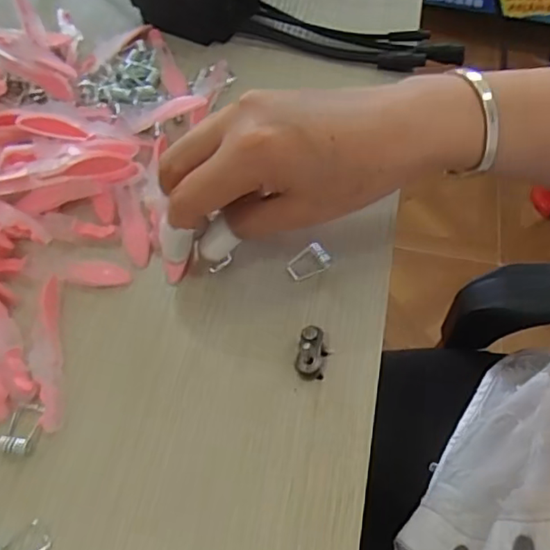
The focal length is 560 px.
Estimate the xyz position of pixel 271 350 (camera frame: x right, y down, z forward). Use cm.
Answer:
(-0.2, 3.7, 27.6)

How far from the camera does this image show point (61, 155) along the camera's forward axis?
0.306m

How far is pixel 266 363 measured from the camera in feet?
0.893

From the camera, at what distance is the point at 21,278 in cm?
29.8

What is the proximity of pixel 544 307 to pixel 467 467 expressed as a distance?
146mm

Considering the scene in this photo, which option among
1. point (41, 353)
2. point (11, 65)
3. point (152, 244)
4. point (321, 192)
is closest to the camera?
point (321, 192)

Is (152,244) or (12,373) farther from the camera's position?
(152,244)

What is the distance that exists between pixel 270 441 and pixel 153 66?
271mm

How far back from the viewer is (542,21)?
146.6 cm

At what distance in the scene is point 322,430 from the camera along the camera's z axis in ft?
0.838

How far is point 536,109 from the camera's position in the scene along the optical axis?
0.276 metres

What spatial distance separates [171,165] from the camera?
0.254 metres

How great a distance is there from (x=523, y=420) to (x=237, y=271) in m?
0.210

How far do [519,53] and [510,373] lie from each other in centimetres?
133.6

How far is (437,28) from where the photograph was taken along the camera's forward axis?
146.2cm

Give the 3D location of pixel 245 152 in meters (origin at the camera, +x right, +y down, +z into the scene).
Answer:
(-0.012, -0.052, 0.232)

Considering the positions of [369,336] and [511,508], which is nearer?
[511,508]

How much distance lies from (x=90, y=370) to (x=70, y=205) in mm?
106

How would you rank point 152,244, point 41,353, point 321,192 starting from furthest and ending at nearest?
1. point 152,244
2. point 41,353
3. point 321,192

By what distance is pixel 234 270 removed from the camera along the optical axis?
30.3 cm

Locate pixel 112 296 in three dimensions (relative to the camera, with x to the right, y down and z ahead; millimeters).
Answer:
(-85, 11, 294)

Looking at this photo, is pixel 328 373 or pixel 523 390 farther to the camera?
pixel 523 390

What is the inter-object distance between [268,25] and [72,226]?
216 mm
